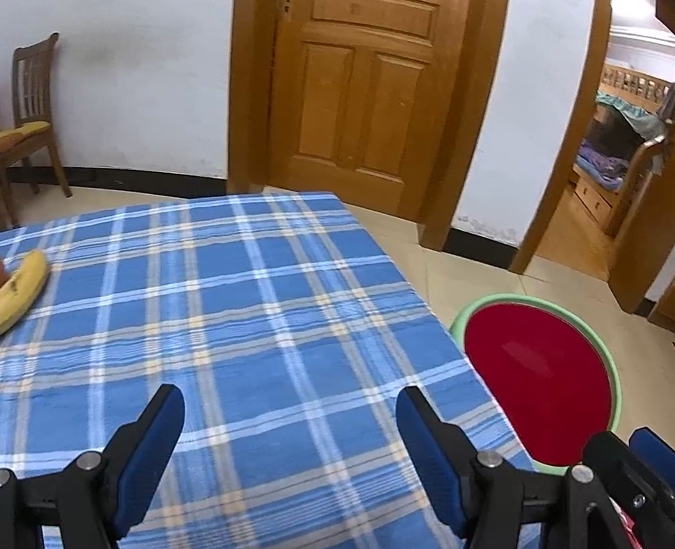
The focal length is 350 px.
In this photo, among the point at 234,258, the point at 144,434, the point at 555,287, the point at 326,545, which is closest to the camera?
the point at 144,434

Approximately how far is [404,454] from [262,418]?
0.322 feet

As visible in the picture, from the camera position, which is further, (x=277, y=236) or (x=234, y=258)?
(x=277, y=236)

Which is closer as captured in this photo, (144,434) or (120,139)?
(144,434)

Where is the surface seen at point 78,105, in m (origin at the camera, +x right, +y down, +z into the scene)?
(-1.248, -0.889, 1.216)

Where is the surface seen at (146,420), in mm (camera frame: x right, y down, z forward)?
(-53, 41, 80)

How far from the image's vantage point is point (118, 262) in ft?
0.986

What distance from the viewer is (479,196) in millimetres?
1319

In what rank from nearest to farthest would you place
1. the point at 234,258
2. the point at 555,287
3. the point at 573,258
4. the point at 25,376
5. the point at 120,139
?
the point at 25,376, the point at 234,258, the point at 120,139, the point at 555,287, the point at 573,258

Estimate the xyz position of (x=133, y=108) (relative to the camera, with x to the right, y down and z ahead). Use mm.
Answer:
(-894, -781, 1247)

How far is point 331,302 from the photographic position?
1.021ft

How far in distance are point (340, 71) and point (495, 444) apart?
1.485 metres

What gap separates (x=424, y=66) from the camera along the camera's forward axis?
4.023 feet

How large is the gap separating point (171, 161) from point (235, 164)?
0.333 m

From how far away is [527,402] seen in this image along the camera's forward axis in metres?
0.456

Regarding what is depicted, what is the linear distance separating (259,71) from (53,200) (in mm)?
1293

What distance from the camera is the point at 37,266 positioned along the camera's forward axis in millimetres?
239

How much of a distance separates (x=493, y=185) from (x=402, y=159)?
433mm

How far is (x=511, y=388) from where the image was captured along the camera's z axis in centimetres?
47.1

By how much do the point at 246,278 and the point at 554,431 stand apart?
46.2cm

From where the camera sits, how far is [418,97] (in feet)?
4.315

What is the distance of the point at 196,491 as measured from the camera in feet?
0.526

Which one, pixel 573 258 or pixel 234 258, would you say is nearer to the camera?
pixel 234 258
